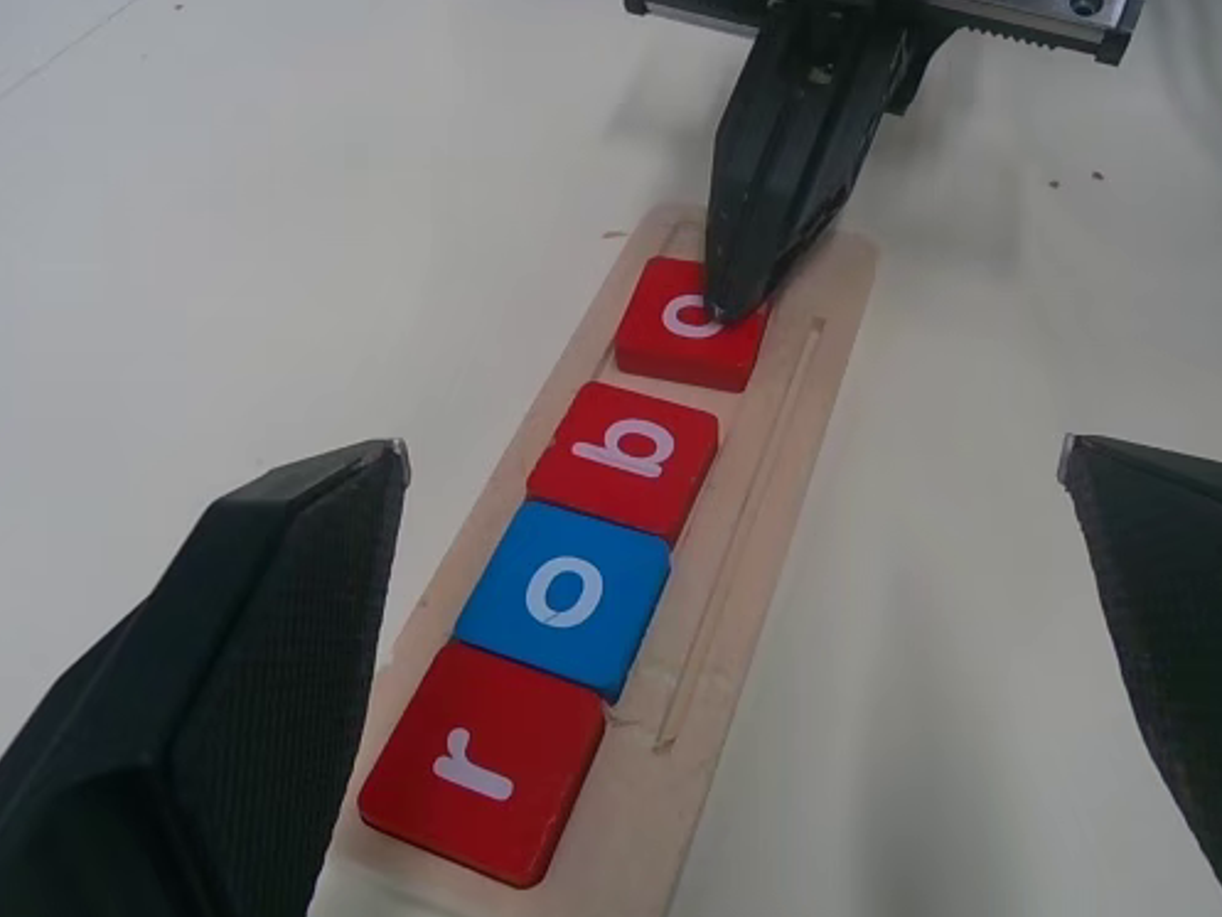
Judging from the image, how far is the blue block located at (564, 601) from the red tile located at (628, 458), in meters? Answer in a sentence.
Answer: Between the blue block located at (564, 601) and the red tile located at (628, 458), the distance is 0.033 meters.
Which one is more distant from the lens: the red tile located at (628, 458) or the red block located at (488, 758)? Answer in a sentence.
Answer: Comparing how far the red tile located at (628, 458) and the red block located at (488, 758) are from the camera, the farther is the red tile.
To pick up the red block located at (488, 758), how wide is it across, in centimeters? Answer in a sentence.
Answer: Side to side, the width of the red block located at (488, 758) is about 3.1 centimeters.
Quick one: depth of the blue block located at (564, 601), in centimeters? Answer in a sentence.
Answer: From the viewpoint of this photo, the blue block located at (564, 601) is 17.0 centimeters away.
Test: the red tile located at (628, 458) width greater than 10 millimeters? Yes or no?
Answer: Yes
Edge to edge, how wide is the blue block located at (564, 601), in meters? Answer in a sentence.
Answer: A grasp on the blue block located at (564, 601) requires a jaw opening of about 0.031 meters.
